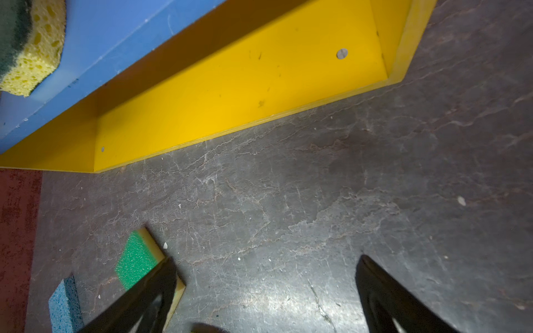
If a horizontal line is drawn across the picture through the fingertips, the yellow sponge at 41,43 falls above it.
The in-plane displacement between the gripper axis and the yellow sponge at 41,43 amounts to 5.8 inches left and 3.9 inches up.
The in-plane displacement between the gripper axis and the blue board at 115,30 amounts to 3.1 inches left and 4.0 inches up.
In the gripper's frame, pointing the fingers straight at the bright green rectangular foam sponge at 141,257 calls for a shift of 6.6 inches left and 5.3 inches down.
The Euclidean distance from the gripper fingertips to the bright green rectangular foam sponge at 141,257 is 9.6 inches.
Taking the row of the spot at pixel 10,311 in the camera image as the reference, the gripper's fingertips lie above it.
